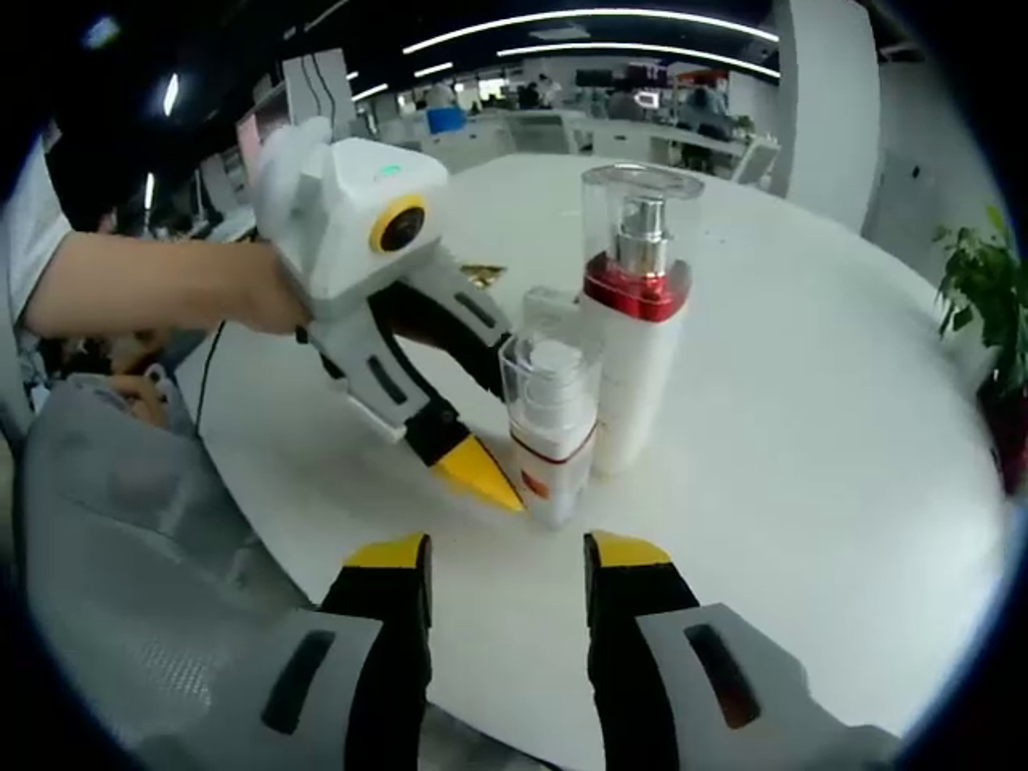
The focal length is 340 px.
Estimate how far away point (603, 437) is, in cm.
17.3
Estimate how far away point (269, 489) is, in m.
0.22
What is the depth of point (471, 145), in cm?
213.5
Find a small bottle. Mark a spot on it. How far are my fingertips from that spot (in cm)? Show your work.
Where the fingertips would meet: at (537, 525), depth ≈ 12.8 cm
Small bottle: at (551, 365), depth ≈ 10.4 cm
Forward = object depth - fingertip depth = 10.4 - 12.8 = -2.4 cm
Right of the fingertips ≈ 0.2 cm
Down from the fingertips ≈ -6.2 cm
Straight-line distance = √(forward² + right² + down²) = √((-2.4)² + 0.2² + (-6.2)²) = 6.7 cm
